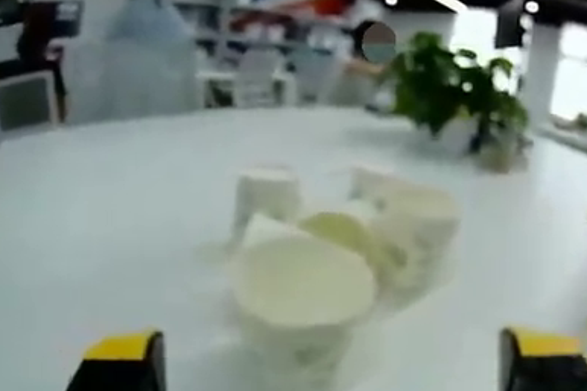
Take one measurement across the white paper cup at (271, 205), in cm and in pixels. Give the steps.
True span ≈ 5.5 cm
Edge pixels: (236, 205), (300, 205)
Span in the image = 300 − 236 = 64 px
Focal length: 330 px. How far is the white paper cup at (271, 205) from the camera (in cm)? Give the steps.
Distance from the camera = focal length × true span / span in the image = 330 × 5.5 / 64 = 28.4 cm
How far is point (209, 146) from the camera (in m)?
0.621
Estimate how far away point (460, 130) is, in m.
0.735
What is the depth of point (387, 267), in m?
0.261
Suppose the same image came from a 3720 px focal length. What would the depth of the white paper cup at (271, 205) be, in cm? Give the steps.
Distance from the camera = focal length × true span / span in the image = 3720 × 5.5 / 64 = 319.7 cm
